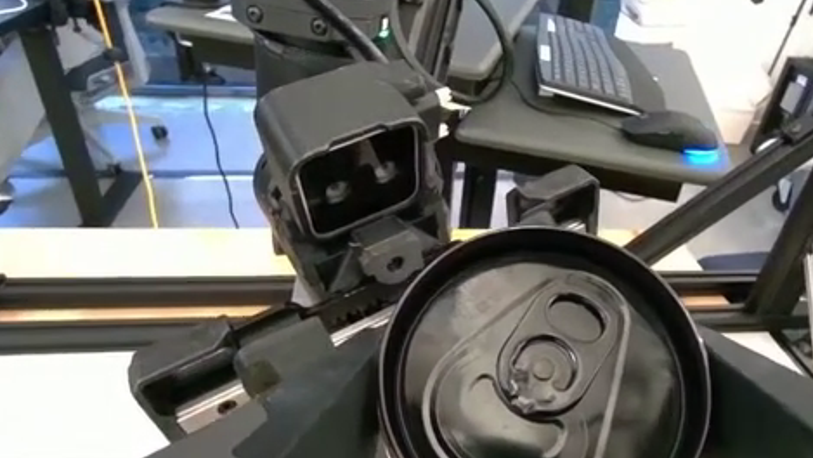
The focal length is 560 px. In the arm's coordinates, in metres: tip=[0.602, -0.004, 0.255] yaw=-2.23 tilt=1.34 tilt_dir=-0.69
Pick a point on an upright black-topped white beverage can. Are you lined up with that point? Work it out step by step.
Upright black-topped white beverage can: at (543, 389)
Where the gripper would land if it went straight down: (521, 352)
Gap right in the picture ≈ 0.001 m
Gap up in the picture ≈ -0.017 m
Picture right, in the arm's axes = (cos(yaw), sin(yaw)) = (cos(-2.23), sin(-2.23)) = (-0.612, -0.790)
Picture up, in the arm's axes = (-sin(yaw), cos(yaw)) = (0.790, -0.612)
Move = gap right · picture right + gap up · picture up = 0.001 · (-0.612, -0.790) + (-0.017) · (0.790, -0.612) = (-0.014, 0.010) m
Target = tip + move = (0.602, -0.004) + (-0.014, 0.010) = (0.588, 0.006) m
Length of the move = √((-0.014)² + 0.010²) = 0.017 m
Lined up (within 0.02 m)? 0.017 < 0.02, so yes
